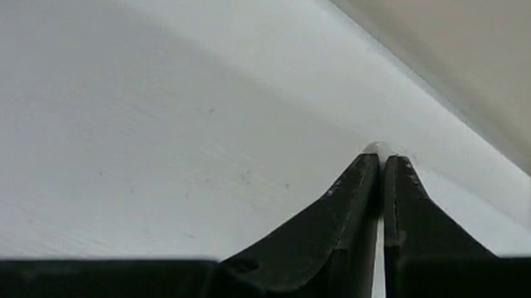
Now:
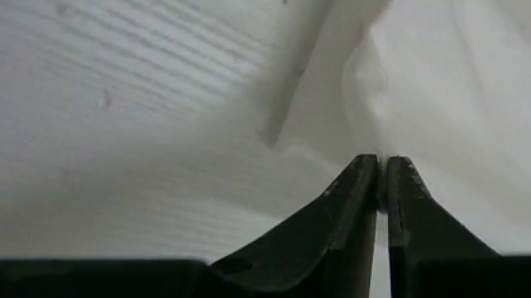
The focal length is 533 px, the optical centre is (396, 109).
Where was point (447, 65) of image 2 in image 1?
out of view
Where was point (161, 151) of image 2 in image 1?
out of view
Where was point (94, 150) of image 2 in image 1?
out of view
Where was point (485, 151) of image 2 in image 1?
out of view
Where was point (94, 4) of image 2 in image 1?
out of view
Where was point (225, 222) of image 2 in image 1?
out of view
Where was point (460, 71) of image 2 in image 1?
out of view
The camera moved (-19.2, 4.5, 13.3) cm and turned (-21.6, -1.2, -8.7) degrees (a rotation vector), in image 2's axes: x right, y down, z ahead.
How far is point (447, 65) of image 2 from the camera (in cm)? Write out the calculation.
In image 1: out of view, so can't triangulate
Depth: about 23.8 cm
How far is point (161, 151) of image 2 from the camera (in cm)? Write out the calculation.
In image 1: out of view, so can't triangulate
Depth: about 15.3 cm
